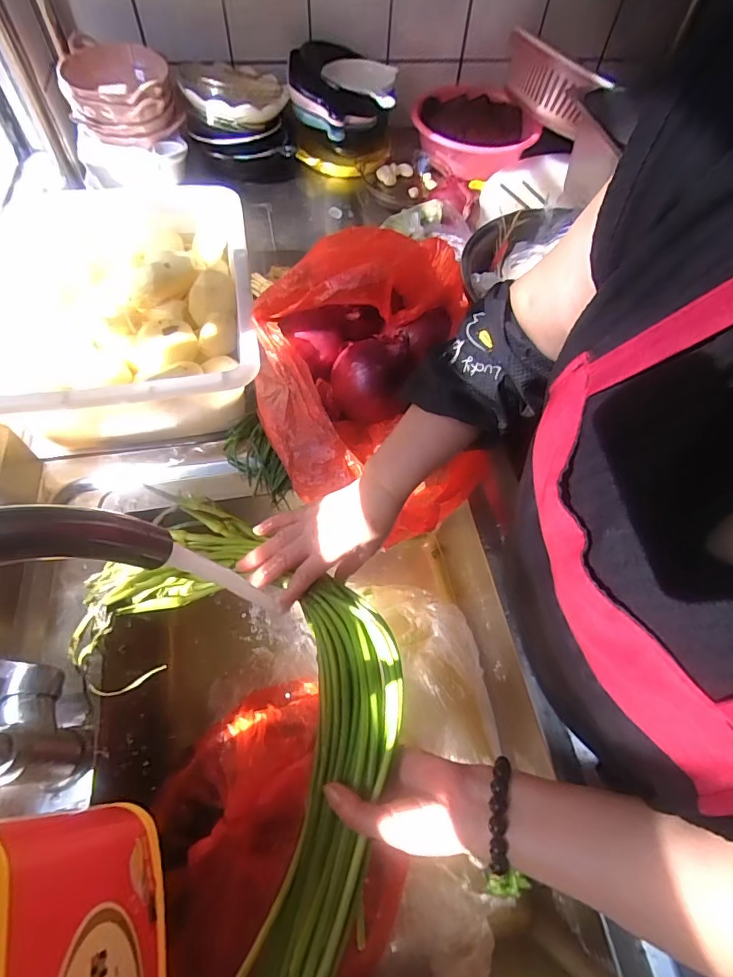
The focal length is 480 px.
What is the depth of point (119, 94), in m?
0.685
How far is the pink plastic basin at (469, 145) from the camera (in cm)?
85.9
